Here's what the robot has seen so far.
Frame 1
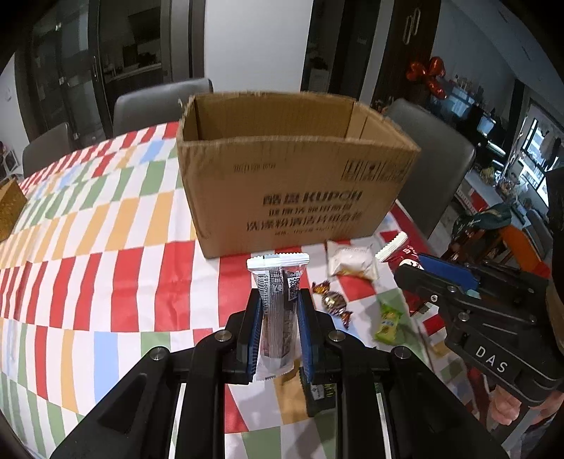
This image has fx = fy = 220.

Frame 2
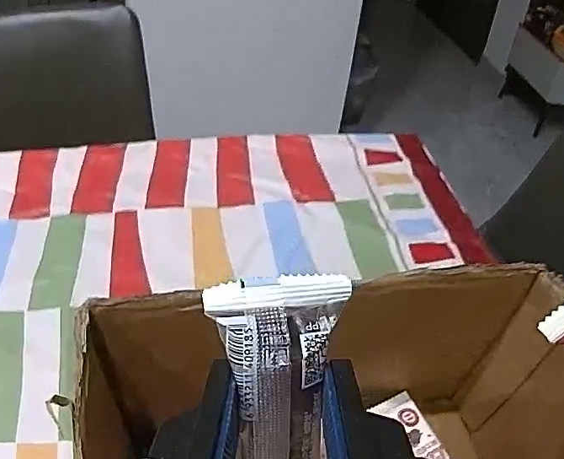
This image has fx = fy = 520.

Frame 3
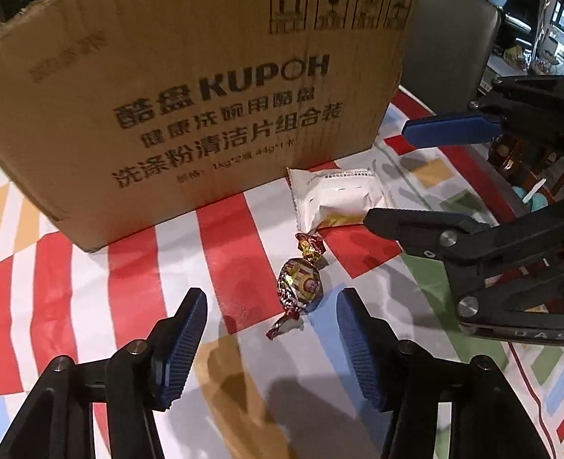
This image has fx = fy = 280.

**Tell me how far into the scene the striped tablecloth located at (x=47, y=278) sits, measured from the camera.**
Judging by eye, the striped tablecloth located at (x=47, y=278) is 148 mm from the camera.

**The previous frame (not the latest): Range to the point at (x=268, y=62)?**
The point at (x=268, y=62) is at a depth of 1319 mm.

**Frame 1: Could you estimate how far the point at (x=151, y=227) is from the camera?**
The estimated depth of the point at (x=151, y=227) from the camera is 270 mm.

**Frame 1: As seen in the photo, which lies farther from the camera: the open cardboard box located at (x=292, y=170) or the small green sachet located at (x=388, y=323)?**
Of the open cardboard box located at (x=292, y=170) and the small green sachet located at (x=388, y=323), the one sitting further away is the small green sachet.

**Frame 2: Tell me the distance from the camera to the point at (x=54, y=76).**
The point at (x=54, y=76) is at a depth of 583 mm.

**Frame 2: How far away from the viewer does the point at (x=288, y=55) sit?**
The point at (x=288, y=55) sits 1318 mm from the camera.

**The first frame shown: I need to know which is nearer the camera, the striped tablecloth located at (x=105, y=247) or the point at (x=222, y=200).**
Weighing the striped tablecloth located at (x=105, y=247) against the point at (x=222, y=200) for camera distance, the nearer is the point at (x=222, y=200).

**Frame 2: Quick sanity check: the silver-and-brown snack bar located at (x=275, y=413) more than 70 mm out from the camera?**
yes

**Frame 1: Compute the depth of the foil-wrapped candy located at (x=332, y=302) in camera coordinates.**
From where the picture was taken, the foil-wrapped candy located at (x=332, y=302) is about 214 mm away.

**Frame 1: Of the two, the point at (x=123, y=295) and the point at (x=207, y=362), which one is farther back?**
In terms of distance to the camera, between the point at (x=123, y=295) and the point at (x=207, y=362) the larger belongs to the point at (x=123, y=295).

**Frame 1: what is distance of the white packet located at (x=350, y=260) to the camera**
From the lens, the white packet located at (x=350, y=260) is about 237 mm away.

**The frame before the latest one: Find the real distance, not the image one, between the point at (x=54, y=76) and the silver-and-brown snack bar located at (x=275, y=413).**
The distance separating the point at (x=54, y=76) and the silver-and-brown snack bar located at (x=275, y=413) is roughly 596 mm.

